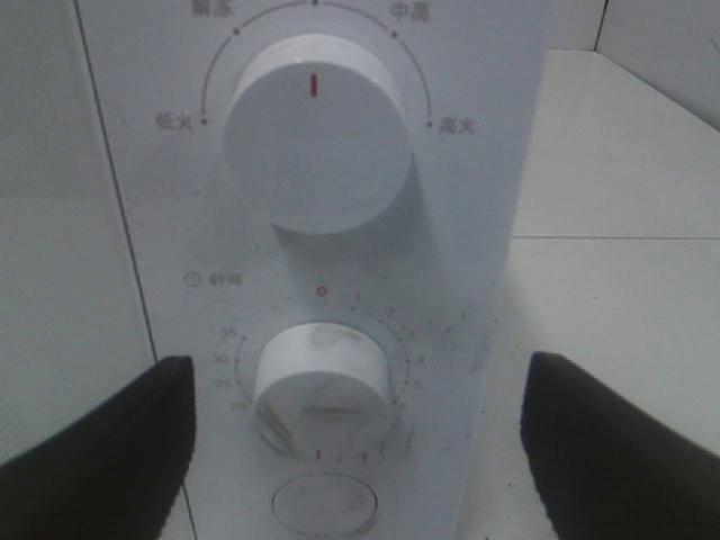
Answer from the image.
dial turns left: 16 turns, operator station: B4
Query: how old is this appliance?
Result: Can't tell from a photo.
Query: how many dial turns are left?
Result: There are 16 turns left.
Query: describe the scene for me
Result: A pale appliance control panel with Chinese labels faces the camera, with a large dial above a smaller one and an oval button at the bottom. Two dark, blurry gripper fingers come in from the lower left and right. Plain light surfaces fill the background on the right.
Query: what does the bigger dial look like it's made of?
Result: It looks like smooth white plastic.
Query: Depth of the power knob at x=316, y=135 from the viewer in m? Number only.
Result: 0.107
